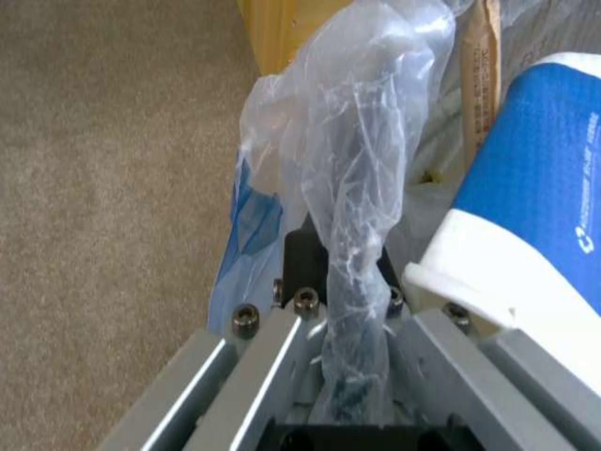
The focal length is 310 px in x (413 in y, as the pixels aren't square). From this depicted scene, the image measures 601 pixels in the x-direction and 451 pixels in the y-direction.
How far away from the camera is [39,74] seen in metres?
0.450

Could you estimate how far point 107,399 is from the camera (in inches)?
12.37

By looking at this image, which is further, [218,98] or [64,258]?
[218,98]

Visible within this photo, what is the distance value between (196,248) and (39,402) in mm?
194

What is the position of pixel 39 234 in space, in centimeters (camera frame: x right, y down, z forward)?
(-31.1, 0.6, 35.9)

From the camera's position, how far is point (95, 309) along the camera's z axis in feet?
1.123

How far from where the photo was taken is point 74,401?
30.8 centimetres

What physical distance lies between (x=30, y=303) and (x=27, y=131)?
0.193 metres

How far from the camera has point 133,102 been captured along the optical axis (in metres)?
0.453

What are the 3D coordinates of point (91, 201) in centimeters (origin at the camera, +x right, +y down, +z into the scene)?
(-26.5, -2.5, 38.5)

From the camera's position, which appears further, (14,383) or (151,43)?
(151,43)

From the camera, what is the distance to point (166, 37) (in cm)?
52.2

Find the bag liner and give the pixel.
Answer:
[350,188]

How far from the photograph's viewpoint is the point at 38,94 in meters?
0.435

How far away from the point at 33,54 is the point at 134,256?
0.323 metres

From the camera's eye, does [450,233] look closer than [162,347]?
Yes

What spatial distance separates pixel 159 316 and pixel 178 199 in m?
0.120

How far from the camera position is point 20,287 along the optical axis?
336 millimetres
